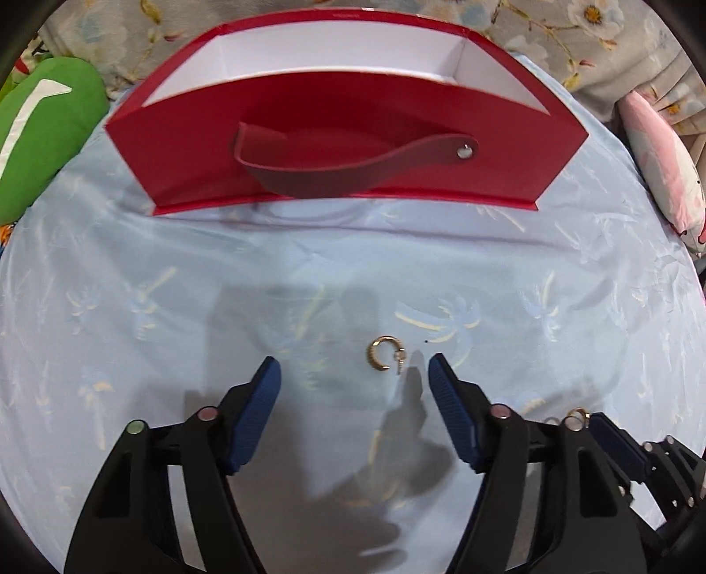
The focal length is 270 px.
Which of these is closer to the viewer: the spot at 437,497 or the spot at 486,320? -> the spot at 437,497
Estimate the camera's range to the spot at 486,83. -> around 221 mm
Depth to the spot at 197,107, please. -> around 103 mm
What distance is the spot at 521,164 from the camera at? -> around 154 mm
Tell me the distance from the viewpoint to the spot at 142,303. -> around 137 mm
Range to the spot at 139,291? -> around 141 mm
